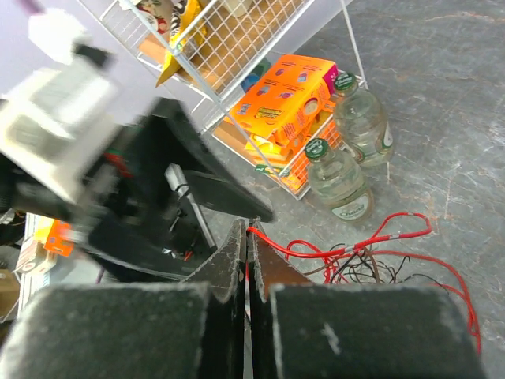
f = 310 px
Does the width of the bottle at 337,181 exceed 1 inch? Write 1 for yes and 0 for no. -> 1
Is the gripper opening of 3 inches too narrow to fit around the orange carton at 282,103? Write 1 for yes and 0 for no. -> 1
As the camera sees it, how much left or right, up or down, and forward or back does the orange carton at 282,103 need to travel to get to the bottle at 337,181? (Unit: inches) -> 2.3 to the right, 4.3 down, 2.5 back
